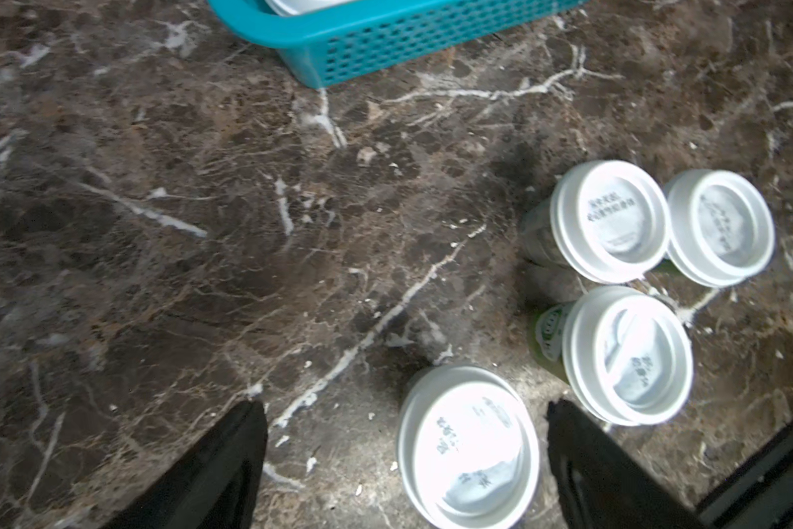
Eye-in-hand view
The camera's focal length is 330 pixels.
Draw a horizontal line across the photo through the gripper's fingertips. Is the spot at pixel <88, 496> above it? no
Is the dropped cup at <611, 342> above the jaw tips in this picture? yes
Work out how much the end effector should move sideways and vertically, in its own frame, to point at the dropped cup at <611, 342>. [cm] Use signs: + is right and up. [11.8, -5.5]
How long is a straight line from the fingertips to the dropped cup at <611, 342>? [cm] 15.3
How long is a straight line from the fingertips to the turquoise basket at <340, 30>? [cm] 15.5
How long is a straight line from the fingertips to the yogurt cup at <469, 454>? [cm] 9.7
